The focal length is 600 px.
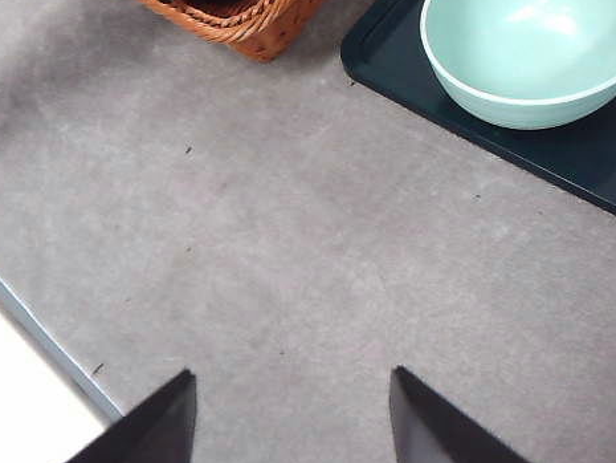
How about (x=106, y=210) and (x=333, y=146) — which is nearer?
(x=333, y=146)

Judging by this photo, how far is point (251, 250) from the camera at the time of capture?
0.370 metres

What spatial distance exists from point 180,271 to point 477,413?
0.635 ft

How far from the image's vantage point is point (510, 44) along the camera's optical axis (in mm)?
378

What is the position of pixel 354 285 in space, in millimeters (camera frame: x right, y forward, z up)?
(27, 342, -31)

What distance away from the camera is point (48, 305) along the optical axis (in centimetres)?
39.1

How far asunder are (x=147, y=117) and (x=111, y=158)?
4.0 cm

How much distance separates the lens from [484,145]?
35.9 centimetres

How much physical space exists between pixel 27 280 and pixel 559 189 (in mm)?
343

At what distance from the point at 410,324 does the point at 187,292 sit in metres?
0.138

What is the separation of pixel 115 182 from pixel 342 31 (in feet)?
0.634

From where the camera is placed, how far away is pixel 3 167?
0.457 m

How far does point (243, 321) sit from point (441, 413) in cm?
25.9

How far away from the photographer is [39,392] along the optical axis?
1.200 ft

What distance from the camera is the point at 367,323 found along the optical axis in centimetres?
33.1

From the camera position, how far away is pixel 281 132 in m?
0.404

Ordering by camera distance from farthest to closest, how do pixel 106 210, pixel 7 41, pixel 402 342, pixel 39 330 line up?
pixel 7 41 → pixel 106 210 → pixel 39 330 → pixel 402 342

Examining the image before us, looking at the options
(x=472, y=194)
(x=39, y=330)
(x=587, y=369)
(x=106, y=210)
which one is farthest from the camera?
(x=106, y=210)

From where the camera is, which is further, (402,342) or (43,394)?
(43,394)

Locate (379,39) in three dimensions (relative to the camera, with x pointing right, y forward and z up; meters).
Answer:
(0.049, 0.414, 0.131)

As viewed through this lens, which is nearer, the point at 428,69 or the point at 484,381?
the point at 484,381

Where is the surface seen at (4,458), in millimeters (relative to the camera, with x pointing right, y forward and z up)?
(-181, 351, -136)

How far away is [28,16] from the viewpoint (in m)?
0.529
